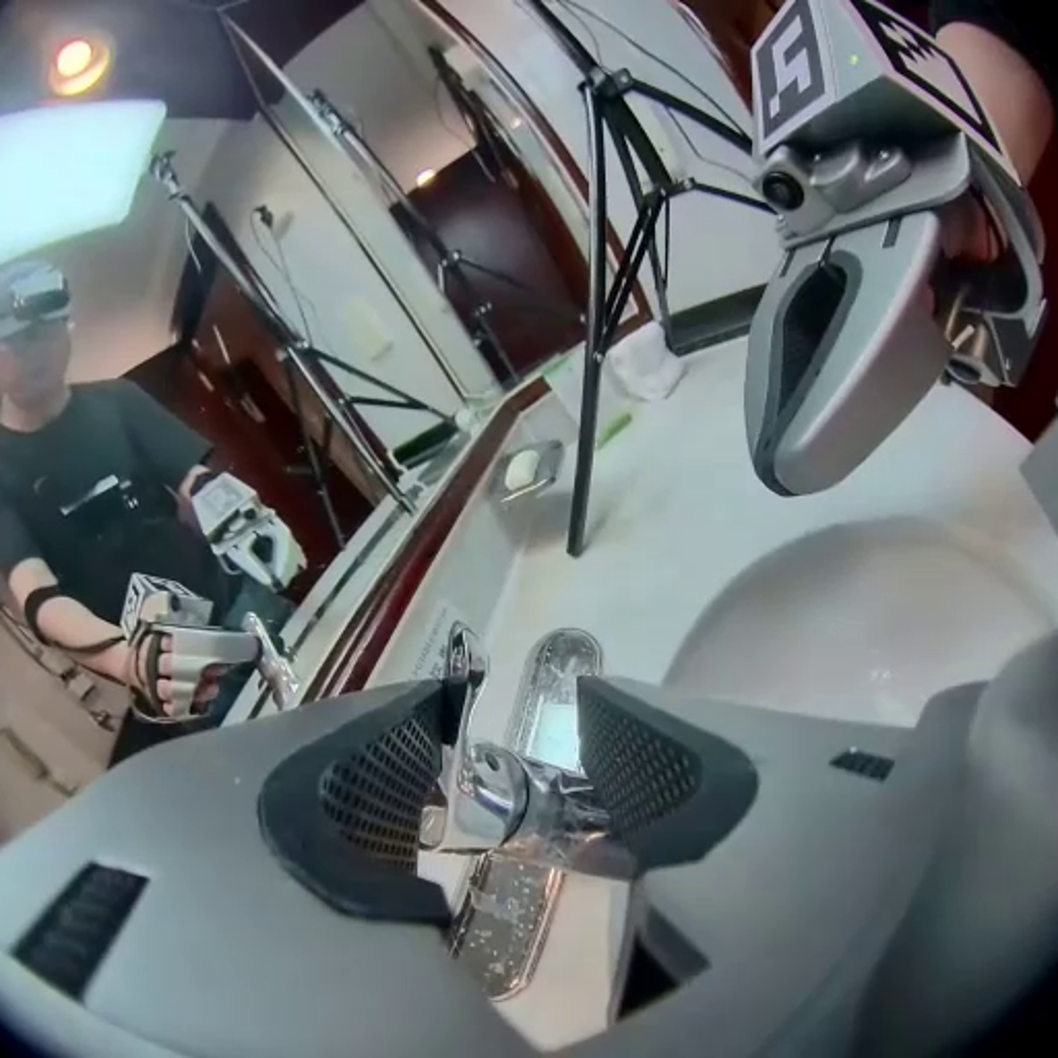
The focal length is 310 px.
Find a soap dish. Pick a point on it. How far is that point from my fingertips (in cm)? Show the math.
Where the fingertips would meet: at (530, 666), depth ≈ 11.0 cm
Soap dish: at (548, 449), depth ≈ 35.1 cm
Ahead = object depth − fingertip depth = 35.1 − 11.0 = 24.1 cm
Right of the fingertips ≈ 3.8 cm
Down from the fingertips ≈ -14.0 cm
Total distance = √(ahead² + right² + down²) = √(24.1² + 3.8² + (-14.0)²) = 28.1 cm
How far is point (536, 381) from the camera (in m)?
0.45
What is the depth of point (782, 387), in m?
0.09
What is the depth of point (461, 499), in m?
0.31
